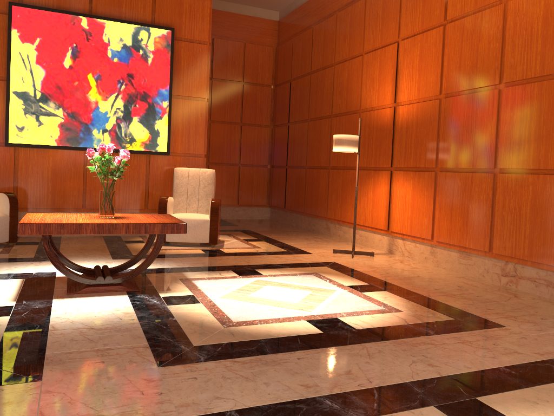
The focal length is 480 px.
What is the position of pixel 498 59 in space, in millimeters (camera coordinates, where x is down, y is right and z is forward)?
(-1227, 2103, 4550)

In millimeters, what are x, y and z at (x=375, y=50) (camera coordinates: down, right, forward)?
(-1856, 1328, 6448)

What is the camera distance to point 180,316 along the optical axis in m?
3.11

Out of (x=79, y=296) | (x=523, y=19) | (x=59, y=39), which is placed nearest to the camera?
(x=79, y=296)

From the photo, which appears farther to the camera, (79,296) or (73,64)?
(73,64)

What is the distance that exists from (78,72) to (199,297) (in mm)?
3936

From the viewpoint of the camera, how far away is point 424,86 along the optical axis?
18.0 feet

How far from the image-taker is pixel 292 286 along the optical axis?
4059 millimetres

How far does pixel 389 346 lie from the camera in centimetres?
272

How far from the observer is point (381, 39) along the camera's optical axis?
20.6 feet

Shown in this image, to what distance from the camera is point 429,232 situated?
5347 millimetres

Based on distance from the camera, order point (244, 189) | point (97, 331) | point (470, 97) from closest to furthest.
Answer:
point (97, 331) < point (470, 97) < point (244, 189)

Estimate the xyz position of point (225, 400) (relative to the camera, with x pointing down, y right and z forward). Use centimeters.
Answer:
(88, -21, 201)

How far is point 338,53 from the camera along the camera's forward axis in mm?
7319

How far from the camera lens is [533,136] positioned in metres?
4.18

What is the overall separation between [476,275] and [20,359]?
4.07m

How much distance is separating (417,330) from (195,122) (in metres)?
4.67

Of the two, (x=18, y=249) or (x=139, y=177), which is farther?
(x=139, y=177)

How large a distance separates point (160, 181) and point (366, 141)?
2.90m

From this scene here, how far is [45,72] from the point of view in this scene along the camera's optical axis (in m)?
5.97

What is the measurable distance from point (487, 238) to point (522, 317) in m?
1.28

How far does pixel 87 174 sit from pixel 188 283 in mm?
3033

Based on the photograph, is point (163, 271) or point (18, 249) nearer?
point (163, 271)
